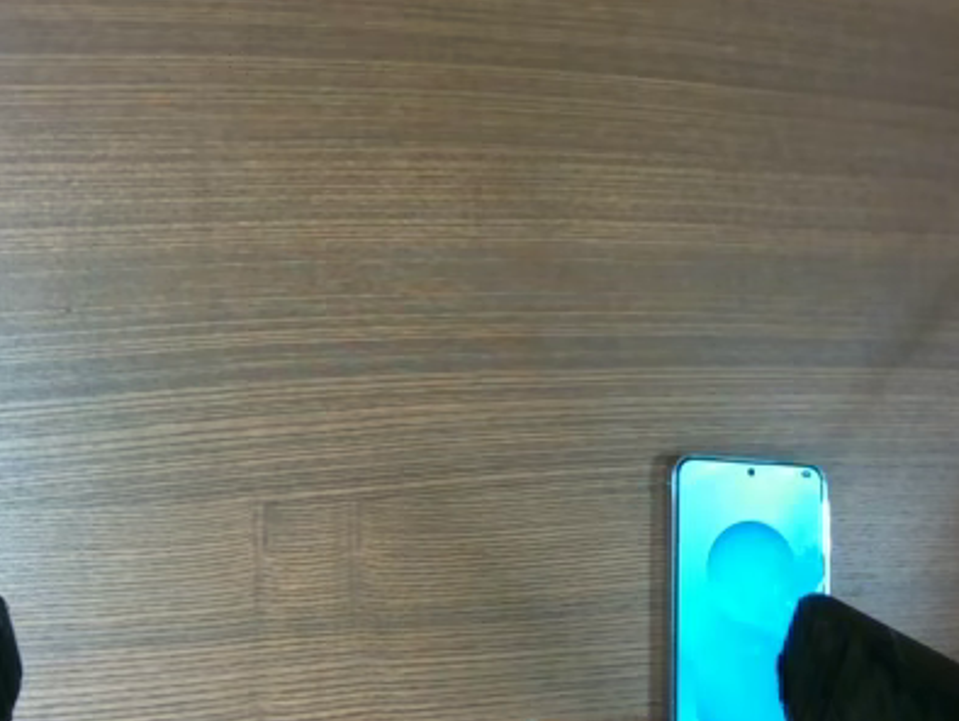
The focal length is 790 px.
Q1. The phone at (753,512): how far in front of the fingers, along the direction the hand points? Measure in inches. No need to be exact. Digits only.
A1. 8

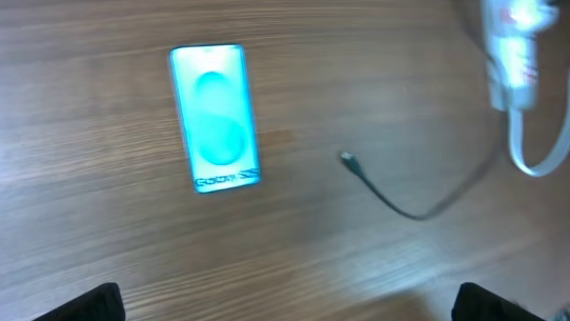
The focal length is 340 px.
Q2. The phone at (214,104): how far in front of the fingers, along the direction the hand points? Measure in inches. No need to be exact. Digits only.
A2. 11

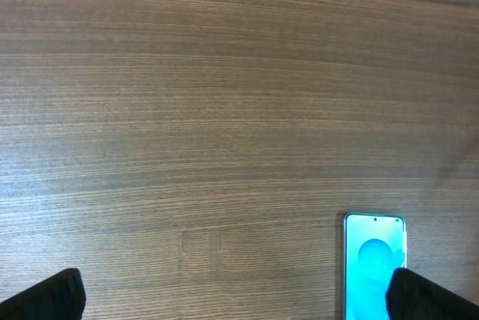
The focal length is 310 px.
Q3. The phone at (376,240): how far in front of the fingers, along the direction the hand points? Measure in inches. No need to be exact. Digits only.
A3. 8

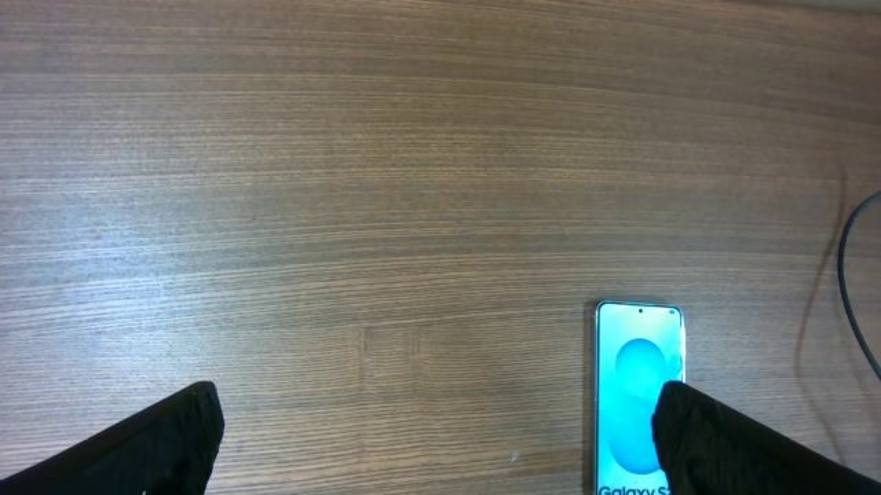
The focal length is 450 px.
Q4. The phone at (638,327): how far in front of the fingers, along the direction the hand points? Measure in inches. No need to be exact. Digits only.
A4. 8

